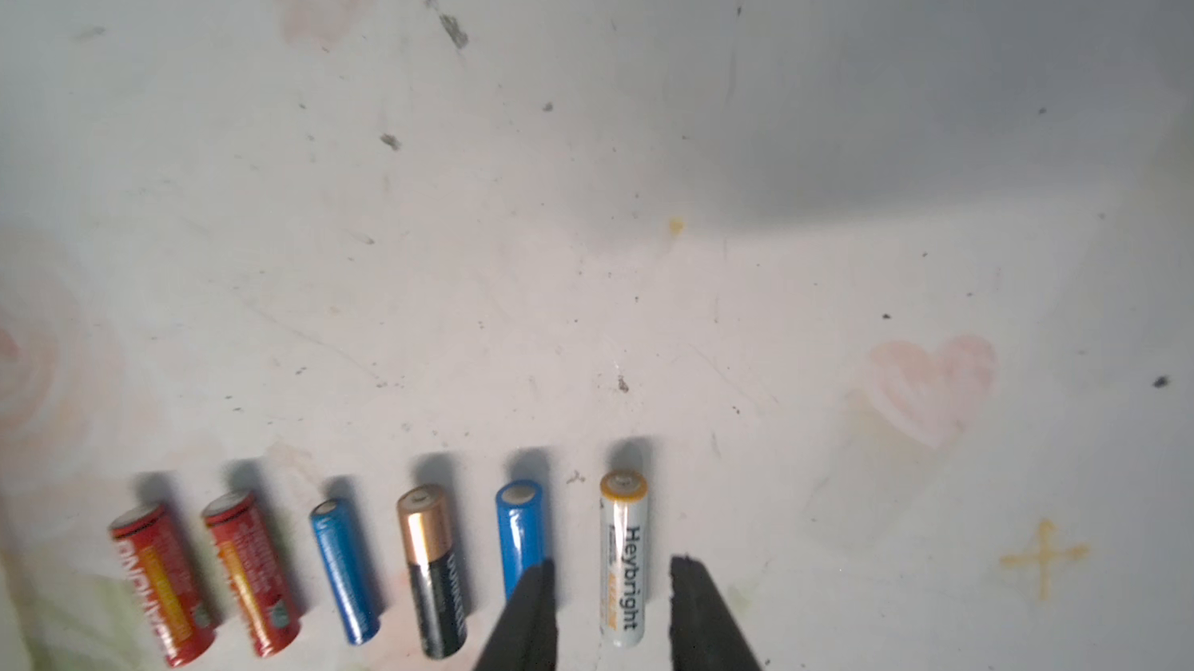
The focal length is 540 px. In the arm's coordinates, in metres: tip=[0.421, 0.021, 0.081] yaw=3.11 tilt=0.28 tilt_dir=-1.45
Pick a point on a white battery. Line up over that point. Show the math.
White battery: at (626, 505)
Going straight down, the gripper lands at: (607, 409)
Error right in the picture ≈ 0.007 m
Error up in the picture ≈ -0.021 m
Picture right, in the arm's axes = (cos(yaw), sin(yaw)) = (cos(3.11), sin(3.11)) = (-1.000, 0.032)
Picture up, in the arm's axes = (-sin(yaw), cos(yaw)) = (-0.032, -1.000)
Move = error right · picture right + error up · picture up = 0.007 · (-1.000, 0.032) + (-0.021) · (-0.032, -1.000) = (-0.006, 0.021) m
Target = tip + move = (0.421, 0.021) + (-0.006, 0.021) = (0.415, 0.042) m
Distance to move = √((-0.006)² + 0.021²) = 0.022 m
Lined up to begin with (within 0.02 m)? 0.022 ≥ 0.02, so no
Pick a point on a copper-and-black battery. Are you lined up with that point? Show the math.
Copper-and-black battery: at (424, 505)
Going straight down, the gripper lands at: (607, 409)
Error right in the picture ≈ -0.052 m
Error up in the picture ≈ -0.025 m
Picture right, in the arm's axes = (cos(yaw), sin(yaw)) = (cos(3.11), sin(3.11)) = (-1.000, 0.032)
Picture up, in the arm's axes = (-sin(yaw), cos(yaw)) = (-0.032, -1.000)
Move = error right · picture right + error up · picture up = -0.052 · (-1.000, 0.032) + (-0.025) · (-0.032, -1.000) = (0.053, 0.023) m
Target = tip + move = (0.421, 0.021) + (0.053, 0.023) = (0.474, 0.044) m
Distance to move = √(0.053² + 0.023²) = 0.058 m
Lined up (within 0.02 m)? 0.058 ≥ 0.02, so no
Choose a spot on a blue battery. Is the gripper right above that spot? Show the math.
Blue battery: at (333, 514)
Going straight down, the gripper lands at: (607, 409)
Error right in the picture ≈ -0.082 m
Error up in the picture ≈ -0.031 m
Picture right, in the arm's axes = (cos(yaw), sin(yaw)) = (cos(3.11), sin(3.11)) = (-1.000, 0.032)
Picture up, in the arm's axes = (-sin(yaw), cos(yaw)) = (-0.032, -1.000)
Move = error right · picture right + error up · picture up = -0.082 · (-1.000, 0.032) + (-0.031) · (-0.032, -1.000) = (0.083, 0.028) m
Target = tip + move = (0.421, 0.021) + (0.083, 0.028) = (0.504, 0.049) m
Distance to move = √(0.083² + 0.028²) = 0.088 m
Lined up (within 0.02 m)? 0.088 ≥ 0.02, so no
